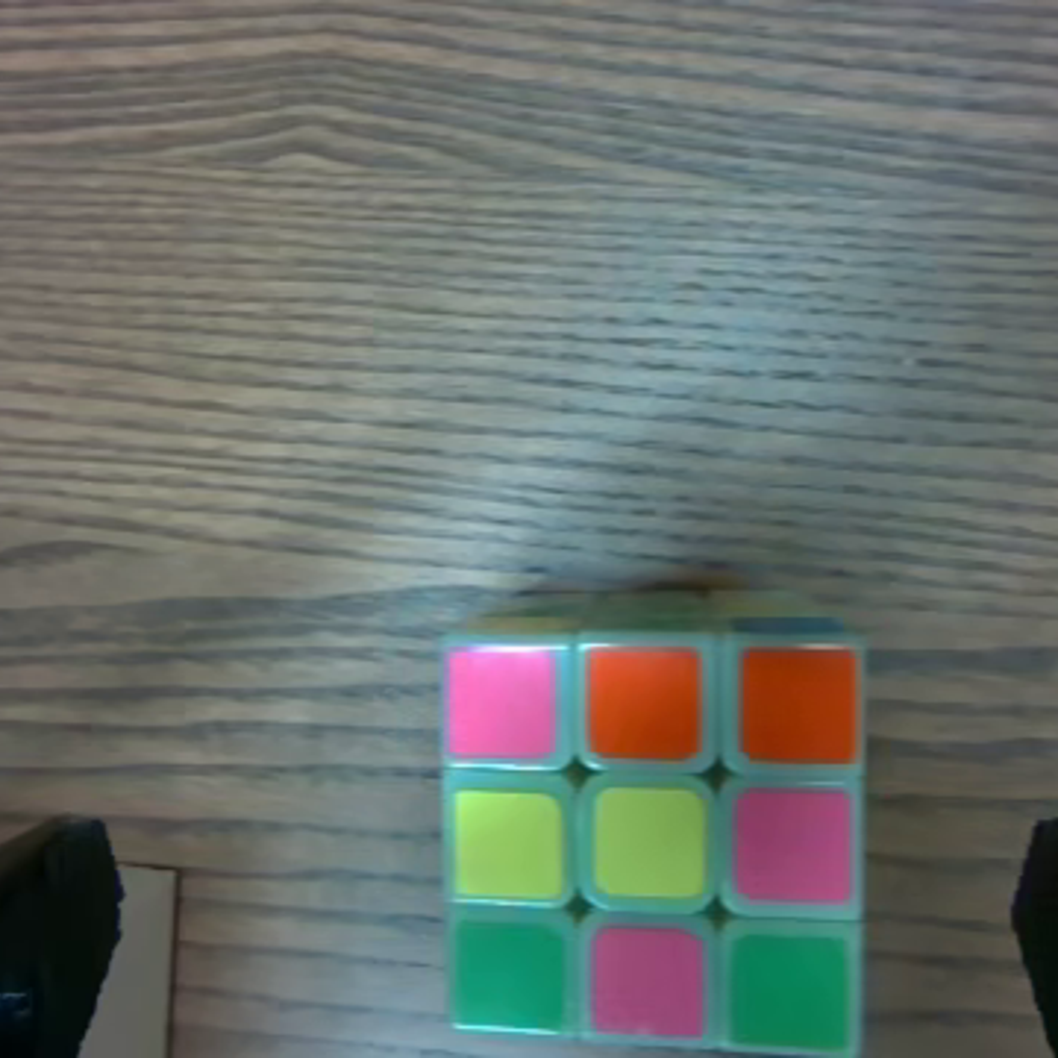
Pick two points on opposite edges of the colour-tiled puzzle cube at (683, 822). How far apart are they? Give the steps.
True size ≈ 5.4 cm
Opposite edges: (445, 822), (859, 822)
Apparent size = 859 - 445 = 414 px
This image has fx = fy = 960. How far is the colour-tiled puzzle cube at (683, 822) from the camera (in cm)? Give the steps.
Distance from the camera = focal length * true size / apparent size = 960 * 5.4 / 414 = 12.5 cm
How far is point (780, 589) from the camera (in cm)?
17.7
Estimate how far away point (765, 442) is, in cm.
17.7
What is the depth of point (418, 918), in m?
0.188
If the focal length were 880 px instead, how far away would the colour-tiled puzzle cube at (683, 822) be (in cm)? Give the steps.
Distance from the camera = focal length * true size / apparent size = 880 * 5.4 / 414 = 11.5 cm
